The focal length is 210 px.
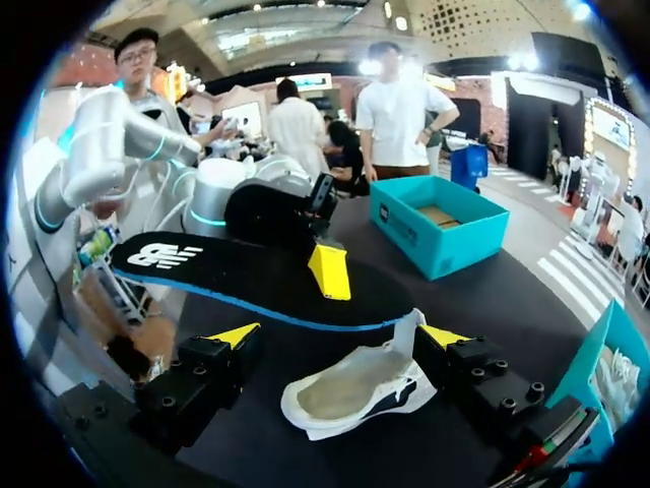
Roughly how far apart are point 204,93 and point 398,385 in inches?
290.67

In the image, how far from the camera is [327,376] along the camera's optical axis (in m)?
0.243

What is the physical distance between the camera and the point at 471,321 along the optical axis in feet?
1.211

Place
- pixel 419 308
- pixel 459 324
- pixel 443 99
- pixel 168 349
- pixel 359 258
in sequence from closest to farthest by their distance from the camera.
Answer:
pixel 459 324 < pixel 419 308 < pixel 359 258 < pixel 443 99 < pixel 168 349

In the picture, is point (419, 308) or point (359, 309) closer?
point (359, 309)

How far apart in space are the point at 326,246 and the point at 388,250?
0.467 metres

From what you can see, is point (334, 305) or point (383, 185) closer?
point (334, 305)

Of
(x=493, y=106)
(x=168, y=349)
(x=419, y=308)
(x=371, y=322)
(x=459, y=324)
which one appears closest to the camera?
(x=371, y=322)

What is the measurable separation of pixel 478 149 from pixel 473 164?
0.245 meters

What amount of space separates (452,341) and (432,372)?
1.8cm

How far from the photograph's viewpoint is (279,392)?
29.3 centimetres

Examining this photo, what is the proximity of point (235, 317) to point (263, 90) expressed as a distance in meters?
6.889

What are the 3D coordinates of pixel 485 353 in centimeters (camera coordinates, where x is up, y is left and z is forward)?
(-4.1, -5.8, 6.2)

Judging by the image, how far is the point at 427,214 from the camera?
29.96 inches

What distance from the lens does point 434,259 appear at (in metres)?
0.455

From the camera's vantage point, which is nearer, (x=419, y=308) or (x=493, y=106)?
(x=419, y=308)

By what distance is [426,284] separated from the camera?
0.480 m

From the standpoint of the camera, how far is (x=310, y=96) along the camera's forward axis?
5053 millimetres

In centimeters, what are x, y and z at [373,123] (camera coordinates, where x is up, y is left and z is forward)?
(79.6, -21.3, 116.6)

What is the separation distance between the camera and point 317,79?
486.3 centimetres

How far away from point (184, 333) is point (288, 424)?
33.5 cm

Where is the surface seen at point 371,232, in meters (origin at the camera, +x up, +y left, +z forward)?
(0.059, -0.105, 0.696)

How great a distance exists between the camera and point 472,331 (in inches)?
13.72
